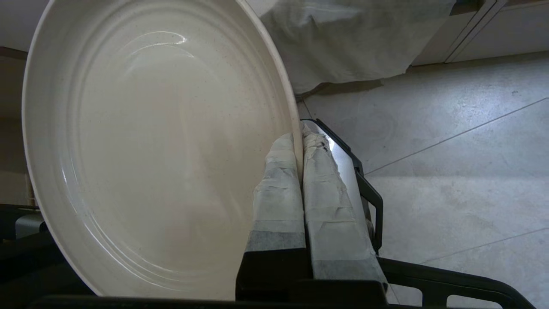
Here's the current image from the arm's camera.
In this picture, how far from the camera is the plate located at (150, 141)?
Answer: Approx. 18.3cm
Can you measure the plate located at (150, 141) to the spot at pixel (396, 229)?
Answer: Approx. 89.7cm
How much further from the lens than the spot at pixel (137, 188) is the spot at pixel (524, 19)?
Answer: Approx. 29.3cm
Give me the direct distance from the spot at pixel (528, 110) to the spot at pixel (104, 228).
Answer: Approx. 100.2cm
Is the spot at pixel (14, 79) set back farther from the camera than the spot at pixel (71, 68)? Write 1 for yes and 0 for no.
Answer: 1
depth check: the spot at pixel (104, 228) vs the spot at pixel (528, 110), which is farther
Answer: The spot at pixel (528, 110)
